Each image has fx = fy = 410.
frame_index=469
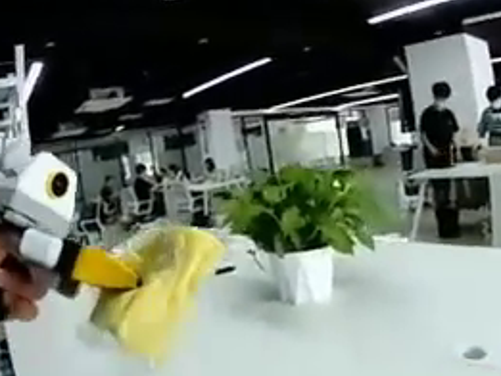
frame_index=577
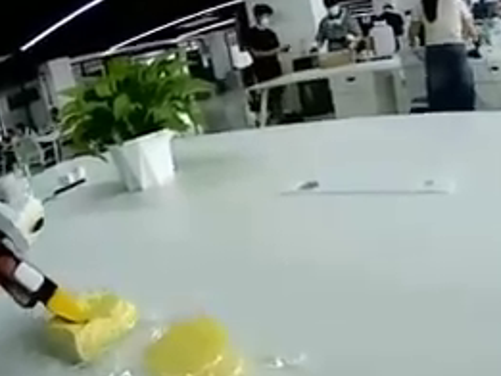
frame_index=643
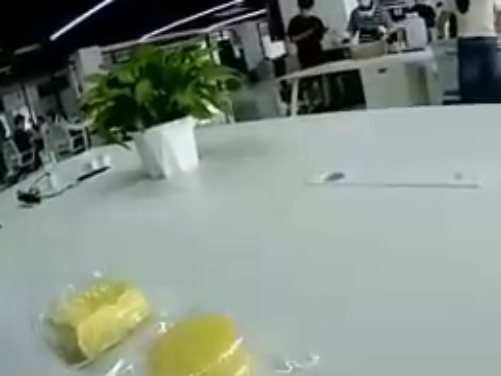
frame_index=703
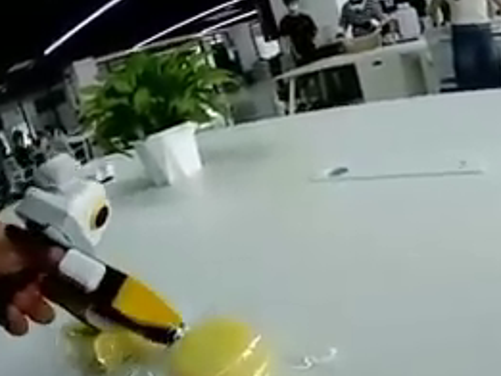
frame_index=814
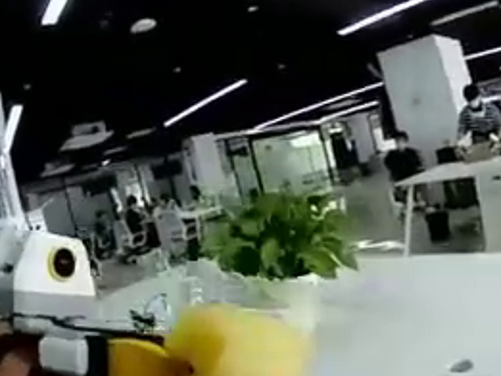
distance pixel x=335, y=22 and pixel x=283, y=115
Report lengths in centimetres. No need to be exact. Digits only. 182
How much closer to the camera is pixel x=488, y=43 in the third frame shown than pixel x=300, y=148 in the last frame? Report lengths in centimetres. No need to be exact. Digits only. 333
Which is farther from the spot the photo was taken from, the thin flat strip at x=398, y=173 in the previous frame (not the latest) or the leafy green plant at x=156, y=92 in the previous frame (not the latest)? leafy green plant
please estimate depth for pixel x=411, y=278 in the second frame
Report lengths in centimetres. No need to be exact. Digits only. 38
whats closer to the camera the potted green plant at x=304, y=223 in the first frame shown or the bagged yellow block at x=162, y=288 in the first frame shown bagged yellow block
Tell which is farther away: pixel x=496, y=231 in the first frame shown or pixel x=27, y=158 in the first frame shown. pixel x=496, y=231 in the first frame shown
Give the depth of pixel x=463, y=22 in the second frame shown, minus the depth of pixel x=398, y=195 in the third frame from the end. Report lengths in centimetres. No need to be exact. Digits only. 184
